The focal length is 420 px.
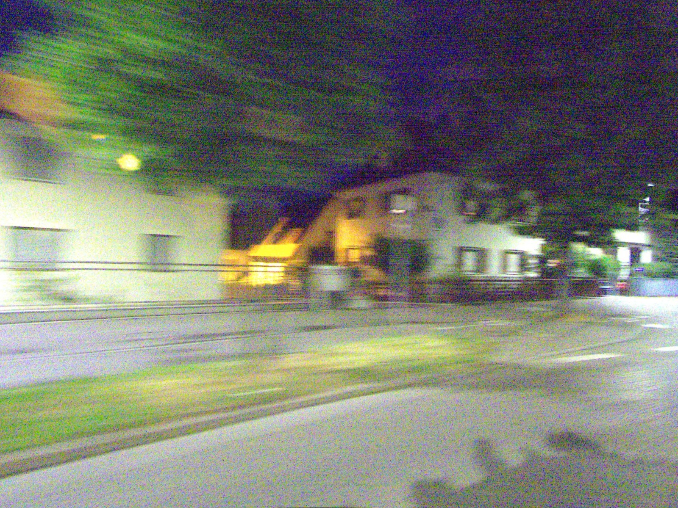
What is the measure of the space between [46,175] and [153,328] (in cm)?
948

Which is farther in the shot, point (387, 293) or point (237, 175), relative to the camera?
point (387, 293)

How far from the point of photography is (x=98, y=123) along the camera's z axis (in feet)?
13.0

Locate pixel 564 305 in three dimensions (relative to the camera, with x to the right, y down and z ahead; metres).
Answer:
(6.82, 1.52, 12.90)

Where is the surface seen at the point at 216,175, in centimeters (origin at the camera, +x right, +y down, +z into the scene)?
(-171, -105, 575)

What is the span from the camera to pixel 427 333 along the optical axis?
783 centimetres

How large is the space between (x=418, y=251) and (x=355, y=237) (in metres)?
7.56

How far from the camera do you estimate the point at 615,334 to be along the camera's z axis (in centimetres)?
946

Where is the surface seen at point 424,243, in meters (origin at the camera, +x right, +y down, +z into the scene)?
(3.96, -0.46, 19.49)

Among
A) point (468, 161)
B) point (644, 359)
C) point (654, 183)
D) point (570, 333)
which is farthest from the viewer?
point (654, 183)

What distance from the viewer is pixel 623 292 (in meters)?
23.9

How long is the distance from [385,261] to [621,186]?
9434 millimetres

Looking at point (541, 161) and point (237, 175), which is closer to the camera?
point (237, 175)

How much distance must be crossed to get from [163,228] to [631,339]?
585 inches

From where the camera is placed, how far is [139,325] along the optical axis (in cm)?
809

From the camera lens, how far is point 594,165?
11807mm

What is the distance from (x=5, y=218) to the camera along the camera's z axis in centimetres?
1293

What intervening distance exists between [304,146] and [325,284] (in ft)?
24.7

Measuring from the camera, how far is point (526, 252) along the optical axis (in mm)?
25399

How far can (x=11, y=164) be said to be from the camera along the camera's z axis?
1307 centimetres

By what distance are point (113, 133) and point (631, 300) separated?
21823 millimetres

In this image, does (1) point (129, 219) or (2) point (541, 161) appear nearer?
(2) point (541, 161)

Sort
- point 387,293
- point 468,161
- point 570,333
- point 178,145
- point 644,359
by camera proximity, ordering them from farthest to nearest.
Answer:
point 387,293, point 468,161, point 570,333, point 644,359, point 178,145
